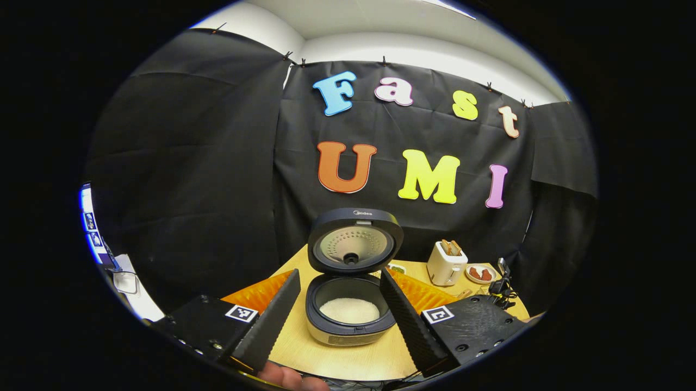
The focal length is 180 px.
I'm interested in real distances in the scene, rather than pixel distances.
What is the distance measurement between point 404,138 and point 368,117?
0.752 ft

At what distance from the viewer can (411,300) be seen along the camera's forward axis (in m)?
0.090

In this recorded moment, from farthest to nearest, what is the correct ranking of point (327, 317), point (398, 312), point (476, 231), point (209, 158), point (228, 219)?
1. point (476, 231)
2. point (228, 219)
3. point (209, 158)
4. point (327, 317)
5. point (398, 312)

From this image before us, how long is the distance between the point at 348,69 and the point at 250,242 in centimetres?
128.3

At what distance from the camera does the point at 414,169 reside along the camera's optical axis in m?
0.851

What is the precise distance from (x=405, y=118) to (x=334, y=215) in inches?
30.92

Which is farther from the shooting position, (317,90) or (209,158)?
(317,90)

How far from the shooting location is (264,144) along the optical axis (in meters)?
0.803

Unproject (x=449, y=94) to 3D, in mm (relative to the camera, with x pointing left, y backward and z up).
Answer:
(-613, -717, 695)

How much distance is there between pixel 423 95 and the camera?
0.755m

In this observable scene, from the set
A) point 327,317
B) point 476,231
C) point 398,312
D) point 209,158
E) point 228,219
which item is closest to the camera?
point 398,312

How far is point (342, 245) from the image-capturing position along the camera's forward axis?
39.5 centimetres

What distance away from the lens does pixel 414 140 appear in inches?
32.51

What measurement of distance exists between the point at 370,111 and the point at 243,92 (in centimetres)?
67.9

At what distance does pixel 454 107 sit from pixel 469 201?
24.65 inches

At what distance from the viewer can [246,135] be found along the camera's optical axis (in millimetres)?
695

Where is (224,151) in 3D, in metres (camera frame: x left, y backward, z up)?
(0.550, -0.614, 0.238)

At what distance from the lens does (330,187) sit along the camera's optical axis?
91.5 centimetres

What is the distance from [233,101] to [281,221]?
0.804 meters

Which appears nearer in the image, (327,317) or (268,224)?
(327,317)

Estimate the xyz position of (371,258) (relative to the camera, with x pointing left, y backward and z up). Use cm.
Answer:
(-6.7, -43.3, -18.2)

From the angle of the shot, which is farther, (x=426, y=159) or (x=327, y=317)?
(x=426, y=159)

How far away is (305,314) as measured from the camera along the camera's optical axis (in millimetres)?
405
